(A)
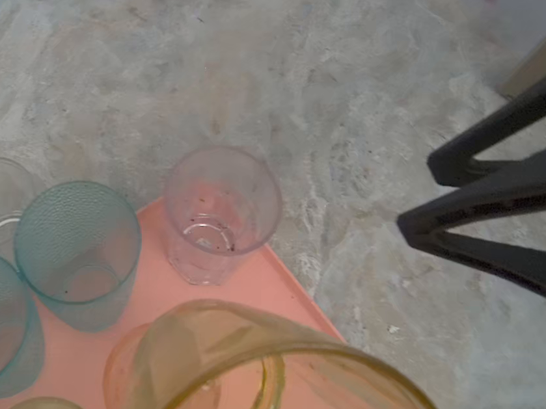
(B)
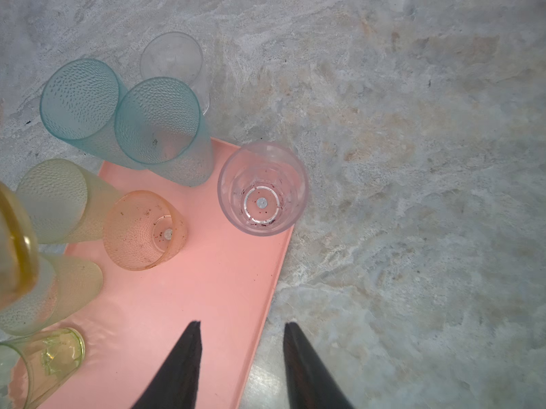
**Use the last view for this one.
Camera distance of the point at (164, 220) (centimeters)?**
28.6cm from the camera.

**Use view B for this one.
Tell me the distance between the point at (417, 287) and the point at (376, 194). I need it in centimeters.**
Around 11.3cm.

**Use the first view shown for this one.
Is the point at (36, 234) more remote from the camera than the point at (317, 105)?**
no

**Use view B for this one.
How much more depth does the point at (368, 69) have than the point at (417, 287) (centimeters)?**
It's 4.6cm deeper.

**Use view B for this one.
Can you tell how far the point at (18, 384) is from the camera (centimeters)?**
I'd estimate 19.8cm.

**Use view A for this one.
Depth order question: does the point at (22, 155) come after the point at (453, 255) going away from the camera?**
yes

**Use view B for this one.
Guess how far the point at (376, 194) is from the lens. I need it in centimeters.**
The camera is 31.4cm from the point at (376, 194).

